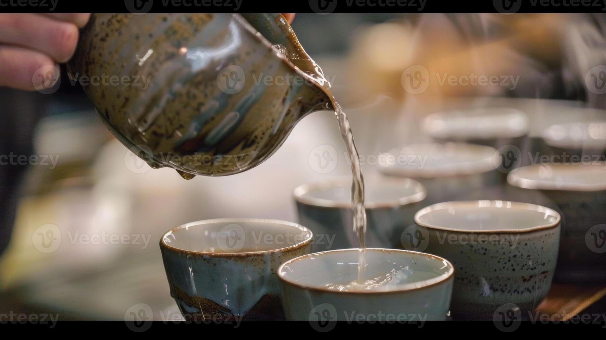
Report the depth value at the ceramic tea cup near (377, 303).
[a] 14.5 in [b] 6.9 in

a

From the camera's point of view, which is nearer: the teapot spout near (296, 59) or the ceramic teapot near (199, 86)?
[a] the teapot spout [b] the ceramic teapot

b

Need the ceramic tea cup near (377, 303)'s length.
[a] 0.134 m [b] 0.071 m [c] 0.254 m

b

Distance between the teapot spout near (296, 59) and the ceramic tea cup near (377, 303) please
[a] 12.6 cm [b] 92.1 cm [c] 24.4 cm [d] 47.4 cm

a

